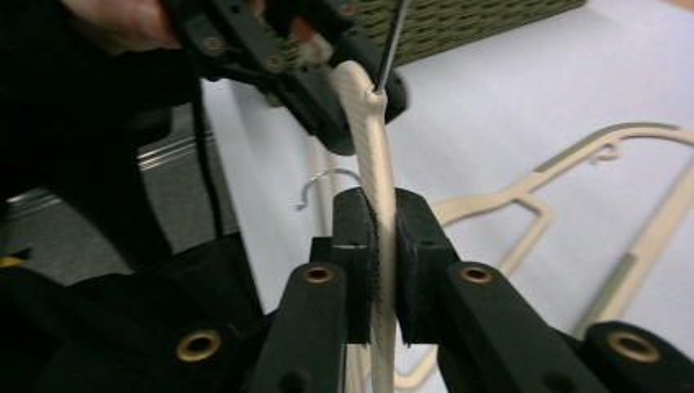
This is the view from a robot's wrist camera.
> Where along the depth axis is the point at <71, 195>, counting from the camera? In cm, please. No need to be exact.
39 centimeters
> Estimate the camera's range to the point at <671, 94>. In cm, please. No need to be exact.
30 centimeters
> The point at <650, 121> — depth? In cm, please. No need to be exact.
28 centimeters
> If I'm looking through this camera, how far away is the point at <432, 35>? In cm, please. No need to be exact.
35 centimeters
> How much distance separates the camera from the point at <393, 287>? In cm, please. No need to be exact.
9 centimeters
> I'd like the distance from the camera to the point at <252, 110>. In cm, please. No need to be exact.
35 centimeters
